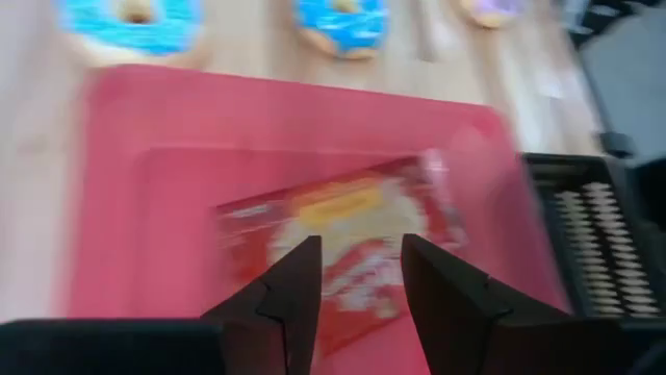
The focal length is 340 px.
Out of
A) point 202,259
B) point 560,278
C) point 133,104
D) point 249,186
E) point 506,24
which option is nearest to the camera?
point 133,104

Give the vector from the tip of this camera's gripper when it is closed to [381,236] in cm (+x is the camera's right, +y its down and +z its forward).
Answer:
(2.1, 1.2, 12.2)

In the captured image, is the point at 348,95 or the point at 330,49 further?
the point at 330,49

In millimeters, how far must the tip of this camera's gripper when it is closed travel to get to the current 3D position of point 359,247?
114

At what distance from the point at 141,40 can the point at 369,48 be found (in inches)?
6.69

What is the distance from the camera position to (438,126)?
0.814ft

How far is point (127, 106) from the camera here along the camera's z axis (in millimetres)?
172

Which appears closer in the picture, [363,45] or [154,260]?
[154,260]

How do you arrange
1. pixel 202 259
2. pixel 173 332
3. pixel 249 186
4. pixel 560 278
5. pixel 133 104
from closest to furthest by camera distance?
pixel 173 332 → pixel 133 104 → pixel 202 259 → pixel 249 186 → pixel 560 278

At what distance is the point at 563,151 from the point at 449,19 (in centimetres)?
19.2

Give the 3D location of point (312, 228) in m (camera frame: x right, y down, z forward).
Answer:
(-0.014, 0.024, 0.215)

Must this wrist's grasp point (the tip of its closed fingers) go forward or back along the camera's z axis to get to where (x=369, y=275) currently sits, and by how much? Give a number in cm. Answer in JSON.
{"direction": "forward", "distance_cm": 10.8}

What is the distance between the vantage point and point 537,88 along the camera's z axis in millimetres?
388

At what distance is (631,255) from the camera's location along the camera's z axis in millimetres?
277

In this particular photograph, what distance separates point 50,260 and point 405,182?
0.221 meters

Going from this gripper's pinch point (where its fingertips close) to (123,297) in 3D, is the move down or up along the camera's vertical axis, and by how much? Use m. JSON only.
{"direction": "down", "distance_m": 0.038}

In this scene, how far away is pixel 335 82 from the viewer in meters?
0.283

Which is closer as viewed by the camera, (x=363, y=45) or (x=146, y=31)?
(x=146, y=31)

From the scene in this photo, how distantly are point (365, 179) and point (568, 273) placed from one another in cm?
21.8

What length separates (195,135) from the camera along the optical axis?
21.4 cm

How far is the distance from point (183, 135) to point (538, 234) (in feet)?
0.771

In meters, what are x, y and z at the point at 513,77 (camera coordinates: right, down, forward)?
(0.201, -0.128, 0.378)

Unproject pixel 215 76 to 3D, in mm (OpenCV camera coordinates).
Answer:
(-60, -57, 168)

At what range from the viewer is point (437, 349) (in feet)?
0.259

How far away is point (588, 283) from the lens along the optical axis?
30.1 centimetres

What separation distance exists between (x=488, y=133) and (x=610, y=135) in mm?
263

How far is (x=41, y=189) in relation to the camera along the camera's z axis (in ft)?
0.607
